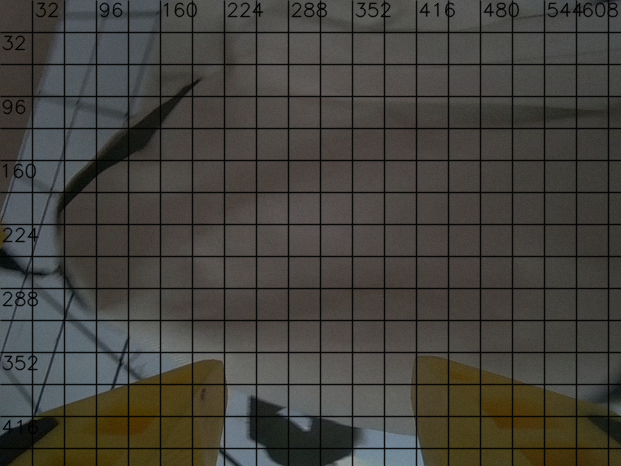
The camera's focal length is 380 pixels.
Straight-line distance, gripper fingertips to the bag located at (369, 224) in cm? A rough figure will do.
10 cm.
